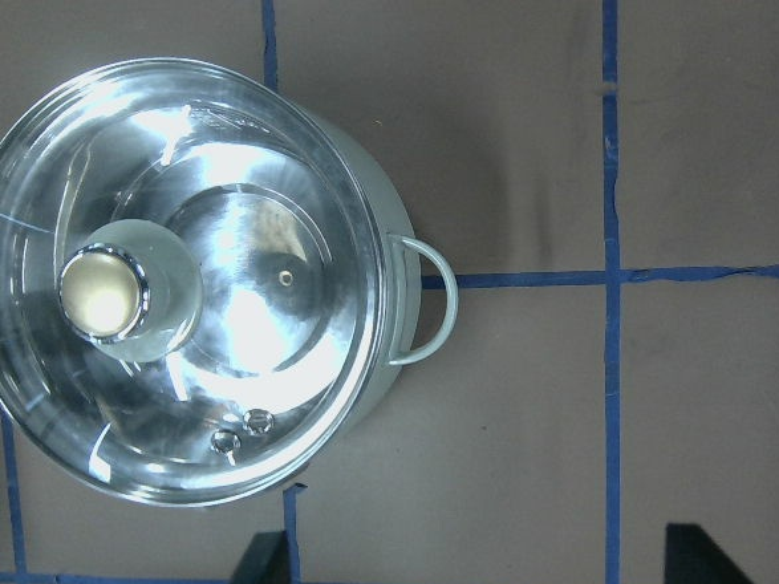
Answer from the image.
If the frame were rotated by one half-turn, where would the lid at pixel (178,145) sit relative to the pot handle at pixel (417,355), left or right?
a: right
b: left

a

If the aim is to nudge the lid at pixel (178,145) so it ends up further from the pot handle at pixel (417,355), should the gripper contact the lid at pixel (178,145) on its left or right side from the camera's perspective?
a: right
b: left

a

